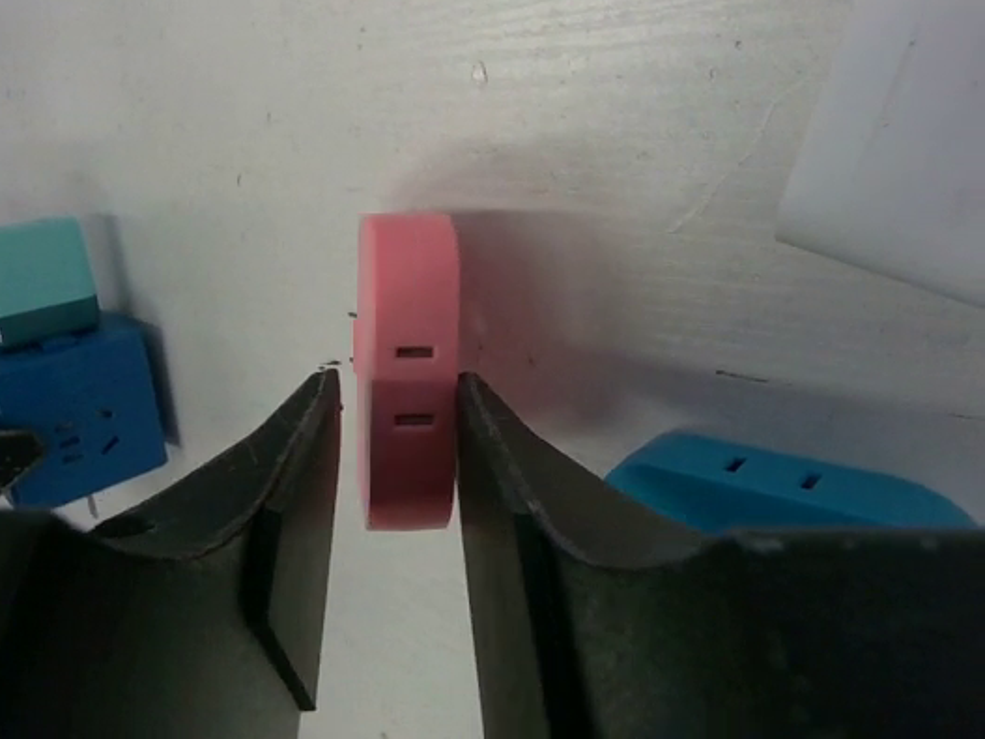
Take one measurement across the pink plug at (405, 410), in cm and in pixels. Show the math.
Actual span: about 6.4 cm
Edge pixels: (402, 531), (410, 215)
Span in pixels = sqrt((410 - 402)^2 + (531 - 215)^2) = 316 px
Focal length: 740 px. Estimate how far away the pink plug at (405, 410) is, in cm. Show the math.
Distance from the camera = focal length * actual span / span in pixels = 740 * 6.4 / 316 = 15.0 cm
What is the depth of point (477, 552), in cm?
10.4
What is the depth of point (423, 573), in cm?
22.0
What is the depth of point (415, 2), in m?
0.170
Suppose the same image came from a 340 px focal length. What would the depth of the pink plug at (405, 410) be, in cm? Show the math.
Distance from the camera = focal length * actual span / span in pixels = 340 * 6.4 / 316 = 6.9 cm
